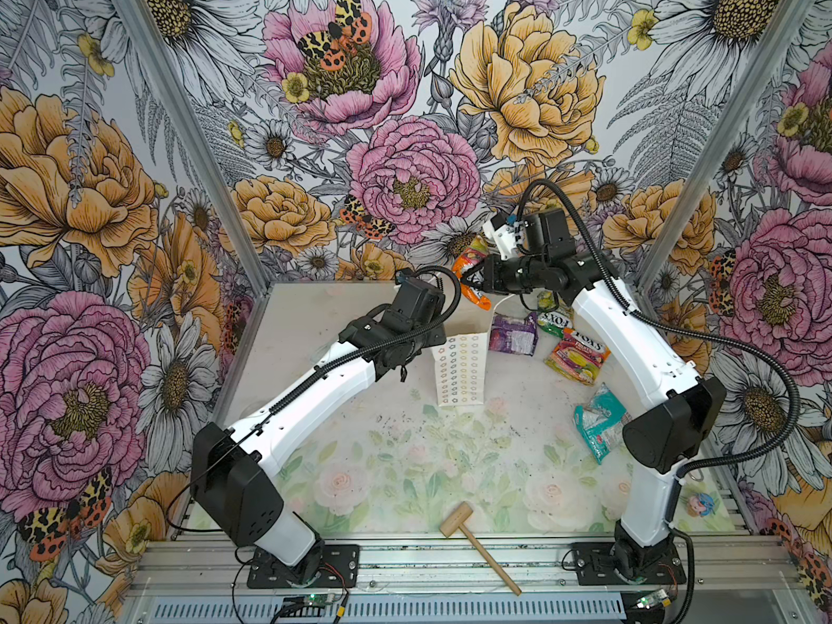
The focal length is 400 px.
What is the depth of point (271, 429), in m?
0.449
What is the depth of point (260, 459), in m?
0.427
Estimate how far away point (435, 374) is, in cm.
85.9
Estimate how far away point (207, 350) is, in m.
0.987
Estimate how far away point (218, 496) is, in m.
0.458
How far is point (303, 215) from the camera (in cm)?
109.0
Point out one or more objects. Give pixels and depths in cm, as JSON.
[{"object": "wooden mallet", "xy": [457, 518], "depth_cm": 79.3}]
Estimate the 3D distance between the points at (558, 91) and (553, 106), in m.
0.029
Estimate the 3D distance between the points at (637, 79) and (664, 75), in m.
0.052
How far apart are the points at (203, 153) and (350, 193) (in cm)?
34.0
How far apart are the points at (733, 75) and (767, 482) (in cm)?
84.6
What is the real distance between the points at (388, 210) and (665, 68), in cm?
69.1
